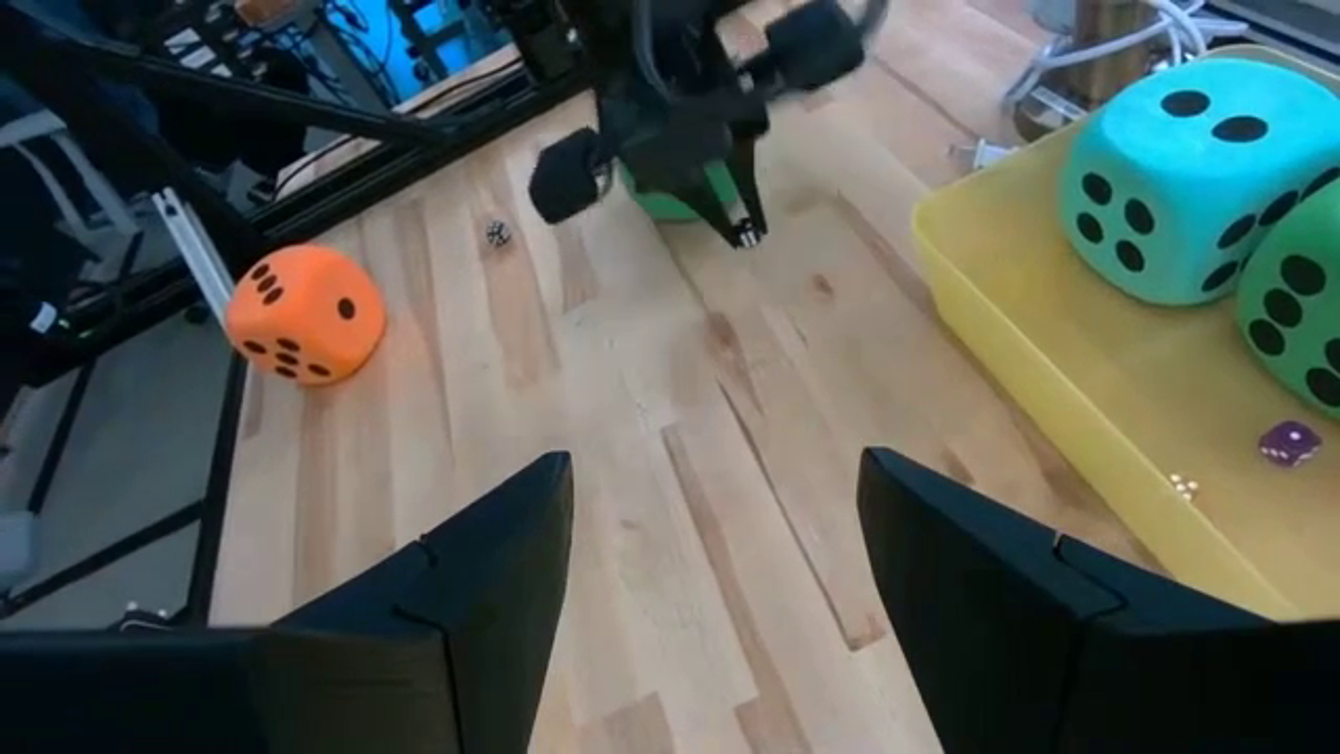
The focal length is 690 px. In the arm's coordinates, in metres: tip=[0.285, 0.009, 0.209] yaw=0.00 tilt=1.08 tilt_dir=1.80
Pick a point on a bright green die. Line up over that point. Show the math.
Bright green die: pixel (1290, 279)
Going straight down, the gripper lands at: (915, 745)
Error right in the picture ≈ 0.180 m
Error up in the picture ≈ 0.140 m
Picture right, in the arm's axes = (cos(yaw), sin(yaw)) = (cos(0.00), sin(0.00)) = (1.000, 0.000)
Picture up, in the arm's axes = (-sin(yaw), cos(yaw)) = (0.000, 1.000)
Move = error right × picture right + error up × picture up = 0.180 × (1.000, 0.000) + 0.140 × (0.000, 1.000) = (0.180, 0.140) m
New position = tip + move = (0.285, 0.009) + (0.180, 0.140) = (0.465, 0.149) m
Length of the move = √(0.180² + 0.140²) = 0.228 m
Lined up before the move (within 0.02 m)? 0.228 ≥ 0.02, so no
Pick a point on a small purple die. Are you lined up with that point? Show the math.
Small purple die: pixel (1290, 442)
Going straight down, the gripper lands at: (915, 745)
Error right in the picture ≈ 0.169 m
Error up in the picture ≈ 0.096 m
Picture right, in the arm's axes = (cos(yaw), sin(yaw)) = (cos(0.00), sin(0.00)) = (1.000, 0.000)
Picture up, in the arm's axes = (-sin(yaw), cos(yaw)) = (0.000, 1.000)
Move = error right × picture right + error up × picture up = 0.169 × (1.000, 0.000) + 0.096 × (0.000, 1.000) = (0.169, 0.096) m
New position = tip + move = (0.285, 0.009) + (0.169, 0.096) = (0.454, 0.105) m
Length of the move = √(0.169² + 0.096²) = 0.194 m
Lined up (within 0.02 m)? 0.194 ≥ 0.02, so no
